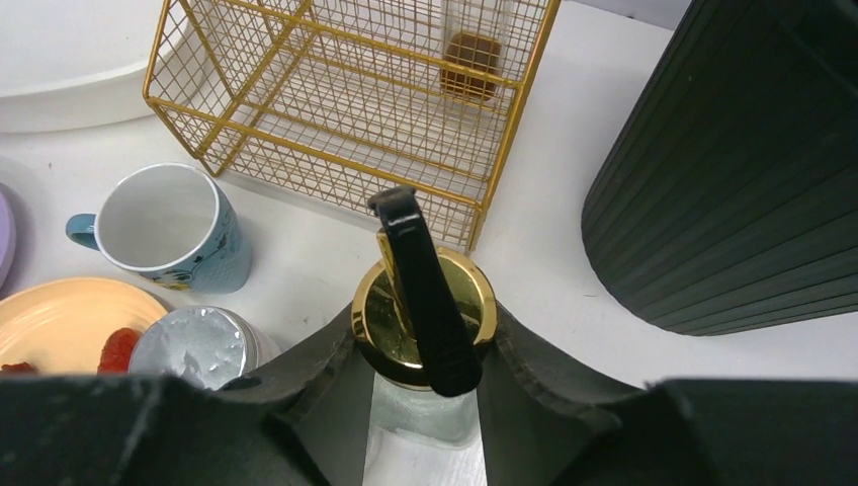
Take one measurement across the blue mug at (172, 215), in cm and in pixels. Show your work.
Real size ≈ 8.2 cm
Endpoints: (145, 278), (194, 168)
Size in pixels = √((194 − 145)² + (278 − 168)²) = 120 px
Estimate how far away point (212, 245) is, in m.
0.292
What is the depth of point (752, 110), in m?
0.183
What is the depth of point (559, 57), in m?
0.492
